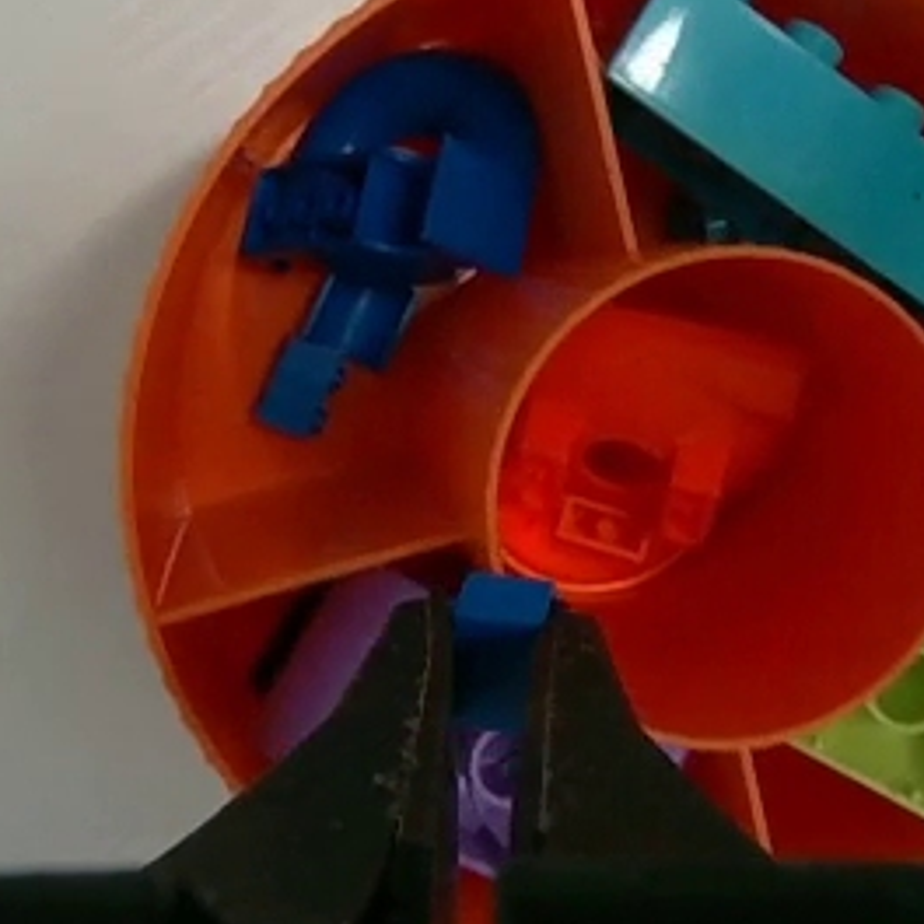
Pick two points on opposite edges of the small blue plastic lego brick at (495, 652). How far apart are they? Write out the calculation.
True span ≈ 1.6 cm
Opposite edges: (484, 729), (506, 580)
Apparent span = √((506 - 484)² + (729 - 580)²) = 151 px
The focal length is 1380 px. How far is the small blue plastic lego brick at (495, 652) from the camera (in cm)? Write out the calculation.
Distance from the camera = focal length × true span / apparent span = 1380 × 1.6 / 151 = 14.6 cm
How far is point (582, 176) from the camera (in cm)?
18.9
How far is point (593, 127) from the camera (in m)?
0.182
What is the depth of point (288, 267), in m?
0.232
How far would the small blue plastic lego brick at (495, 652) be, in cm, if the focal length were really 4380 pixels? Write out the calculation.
Distance from the camera = focal length × true span / apparent span = 4380 × 1.6 / 151 = 46.4 cm
